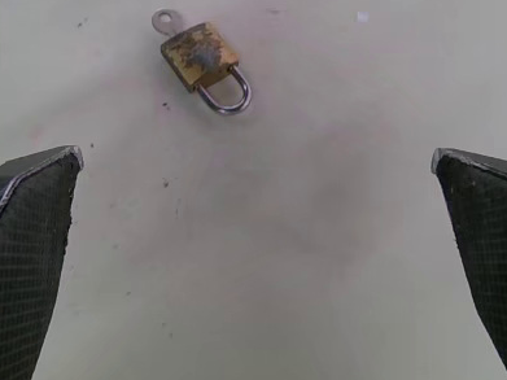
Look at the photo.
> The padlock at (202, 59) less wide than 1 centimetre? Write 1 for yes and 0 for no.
0
